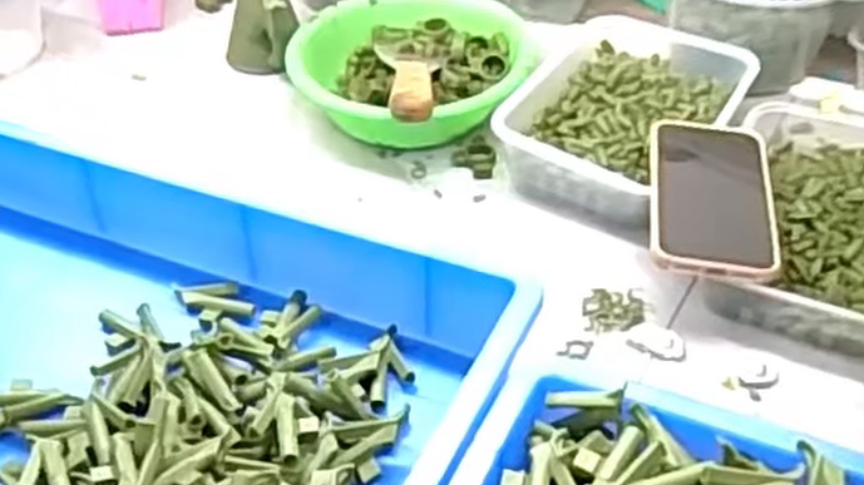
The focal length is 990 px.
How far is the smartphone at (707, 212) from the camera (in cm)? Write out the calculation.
Opposite edges: (715, 126), (715, 274)
Actual span parallel to the image plane: about 10.2 cm
Span in pixels = 274 - 126 = 148 px
Distance = focal length * actual span / span in pixels = 990 * 10.2 / 148 = 68.2 cm
